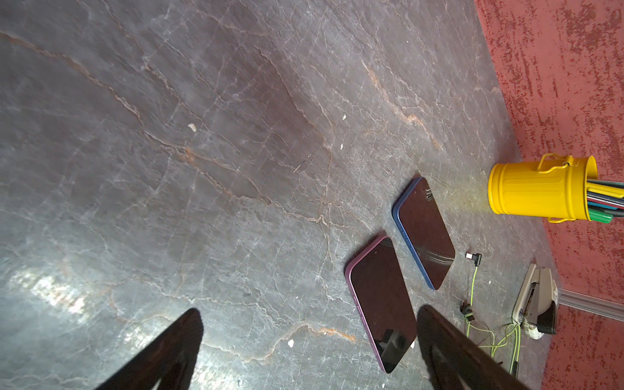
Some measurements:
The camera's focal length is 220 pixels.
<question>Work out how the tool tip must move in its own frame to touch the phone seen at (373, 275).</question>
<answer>right 7.0 centimeters, down 9.5 centimeters and forward 11.4 centimeters</answer>
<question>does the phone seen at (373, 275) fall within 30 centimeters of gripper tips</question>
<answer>yes</answer>
